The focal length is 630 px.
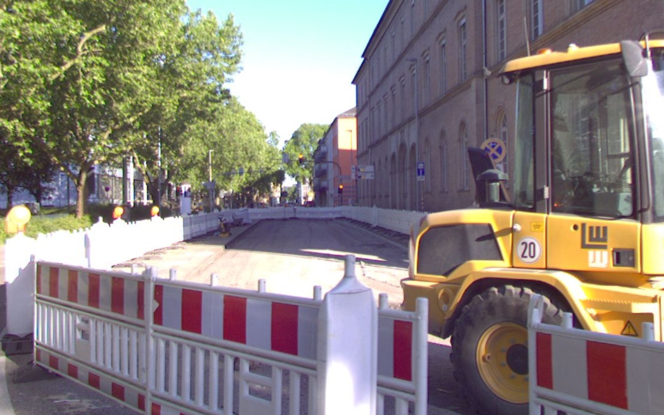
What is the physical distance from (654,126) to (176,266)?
1412cm

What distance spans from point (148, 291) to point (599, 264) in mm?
9160

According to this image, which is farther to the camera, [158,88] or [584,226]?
[158,88]

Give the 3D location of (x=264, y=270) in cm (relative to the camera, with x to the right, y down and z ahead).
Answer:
(-179, 161, 1654)

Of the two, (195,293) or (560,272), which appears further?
(195,293)

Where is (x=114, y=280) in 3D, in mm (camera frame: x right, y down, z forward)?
(-4769, 1545, 13626)

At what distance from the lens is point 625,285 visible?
450cm

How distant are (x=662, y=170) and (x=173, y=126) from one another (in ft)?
119

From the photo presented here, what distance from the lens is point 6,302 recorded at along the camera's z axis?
35.1ft

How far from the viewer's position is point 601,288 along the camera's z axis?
4369 mm

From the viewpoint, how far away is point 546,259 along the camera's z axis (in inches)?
183

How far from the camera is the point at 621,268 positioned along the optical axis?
4340 mm

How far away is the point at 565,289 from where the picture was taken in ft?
15.5

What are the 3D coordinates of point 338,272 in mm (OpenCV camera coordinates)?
(128, 1590, 16033)

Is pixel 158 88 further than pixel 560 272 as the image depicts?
Yes

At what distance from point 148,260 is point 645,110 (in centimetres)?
1574

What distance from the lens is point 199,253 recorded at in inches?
844

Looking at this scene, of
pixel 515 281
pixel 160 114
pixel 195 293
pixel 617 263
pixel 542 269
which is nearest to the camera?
pixel 617 263

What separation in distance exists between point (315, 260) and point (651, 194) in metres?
15.2

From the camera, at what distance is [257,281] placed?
14300 millimetres

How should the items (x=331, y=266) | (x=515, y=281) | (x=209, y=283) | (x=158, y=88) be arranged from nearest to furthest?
(x=515, y=281)
(x=209, y=283)
(x=331, y=266)
(x=158, y=88)

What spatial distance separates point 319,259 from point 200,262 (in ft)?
12.3

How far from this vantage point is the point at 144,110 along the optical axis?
35.5m
